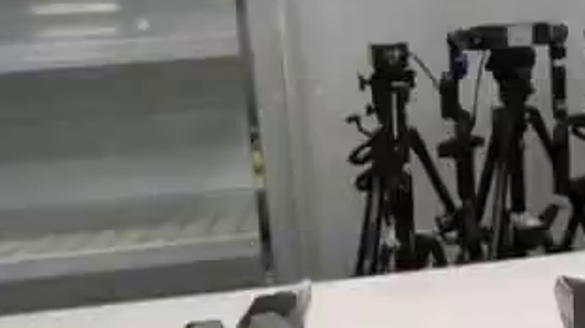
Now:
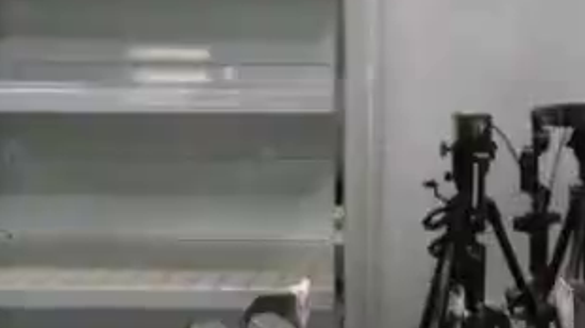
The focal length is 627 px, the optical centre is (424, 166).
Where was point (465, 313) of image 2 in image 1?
[397, 244]
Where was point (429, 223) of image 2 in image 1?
[355, 159]
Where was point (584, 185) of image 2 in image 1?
[505, 107]
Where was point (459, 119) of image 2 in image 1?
[374, 50]
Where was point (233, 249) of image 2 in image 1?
[154, 206]
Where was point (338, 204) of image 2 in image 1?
[255, 149]
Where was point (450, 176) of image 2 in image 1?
[371, 109]
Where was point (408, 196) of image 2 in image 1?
[332, 134]
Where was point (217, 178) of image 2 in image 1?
[128, 133]
